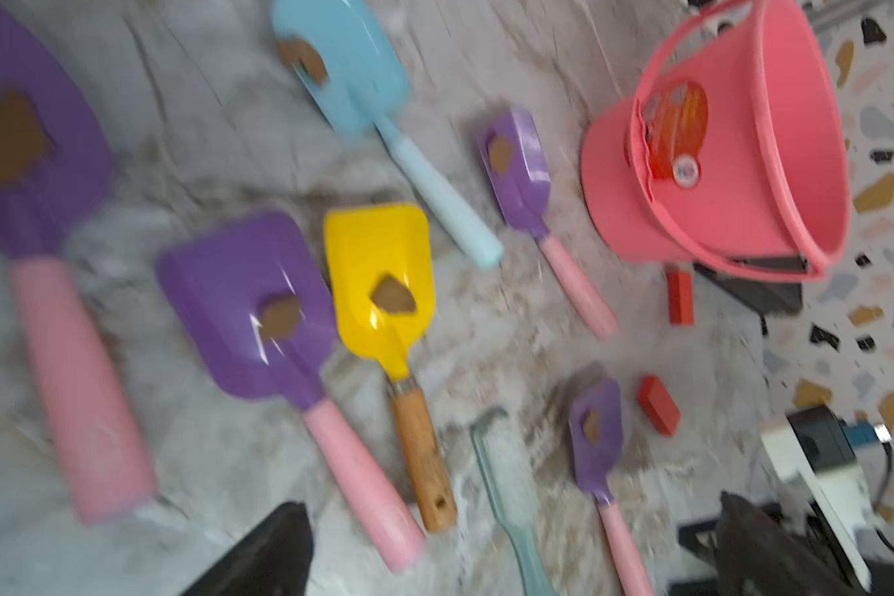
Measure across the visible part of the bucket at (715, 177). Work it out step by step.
Physical size ≈ 23.5 cm
Edge pixels: (581, 159), (840, 126)
Size in the image = √((840 - 581)² + (159 - 126)²) = 261 px
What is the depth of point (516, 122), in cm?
35.8
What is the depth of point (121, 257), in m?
0.208
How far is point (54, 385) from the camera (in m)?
0.173
